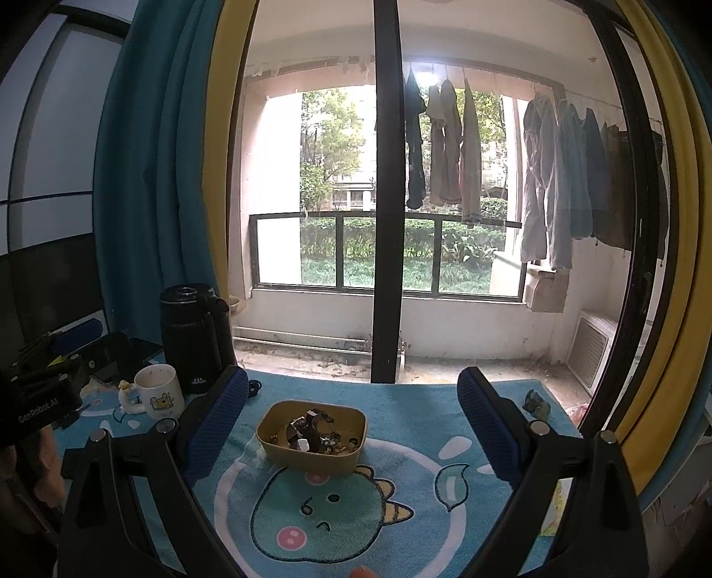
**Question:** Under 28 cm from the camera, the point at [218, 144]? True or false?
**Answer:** False

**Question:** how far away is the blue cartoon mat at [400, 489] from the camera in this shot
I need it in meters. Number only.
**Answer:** 0.301

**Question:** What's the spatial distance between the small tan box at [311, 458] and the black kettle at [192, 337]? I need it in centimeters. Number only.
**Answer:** 32.6

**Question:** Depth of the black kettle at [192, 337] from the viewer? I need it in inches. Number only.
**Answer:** 18.2

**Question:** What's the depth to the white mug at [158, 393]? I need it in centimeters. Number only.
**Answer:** 37.9

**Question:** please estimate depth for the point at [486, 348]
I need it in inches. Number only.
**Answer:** 75.7

